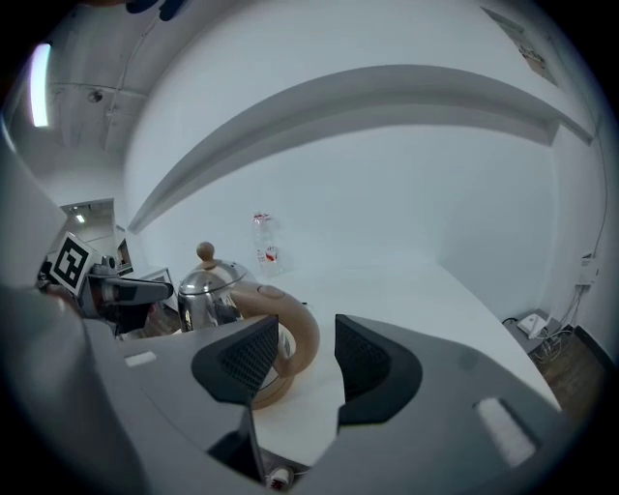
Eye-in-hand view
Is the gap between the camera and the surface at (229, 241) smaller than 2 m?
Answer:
yes
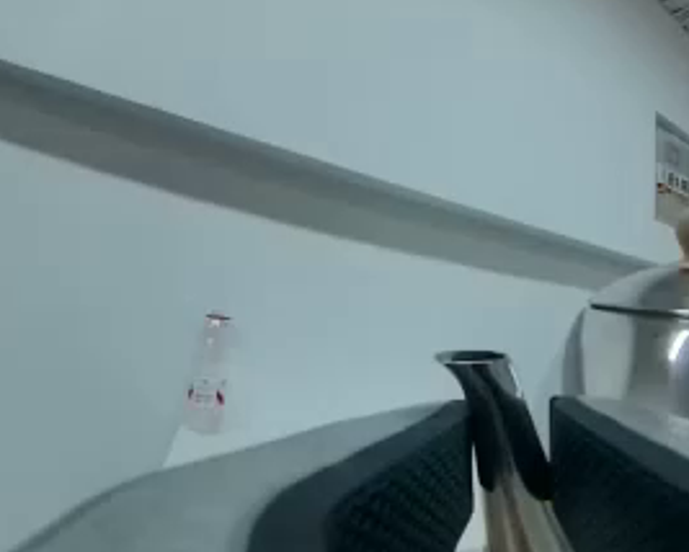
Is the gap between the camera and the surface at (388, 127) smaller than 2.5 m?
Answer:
yes
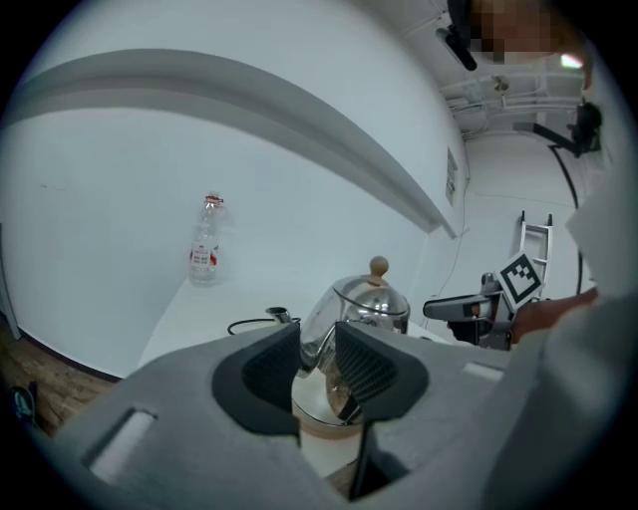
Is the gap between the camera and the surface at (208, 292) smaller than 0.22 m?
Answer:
no
